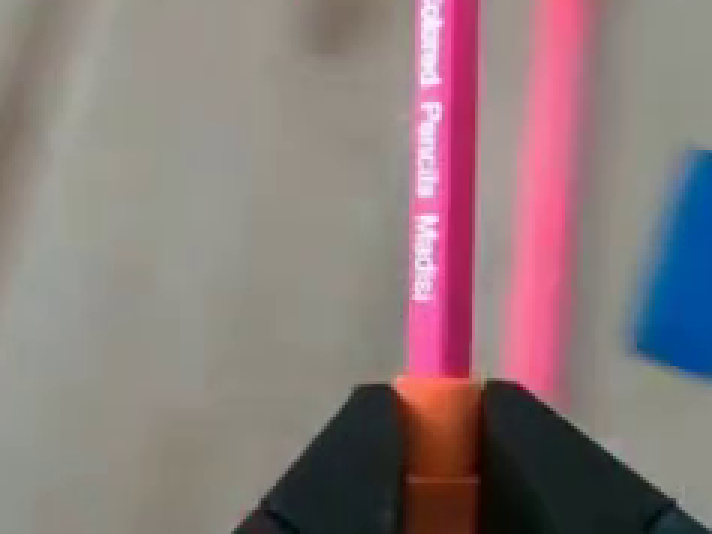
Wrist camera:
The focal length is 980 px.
Point 328,127 is how far from the camera? Use centimetres. Answer: approx. 23.2 cm
Point 235,511 is how far from the camera? Use centimetres. Answer: approx. 20.9 cm
Point 629,67 is how far from the camera? Use centimetres. Answer: approx. 23.5 cm
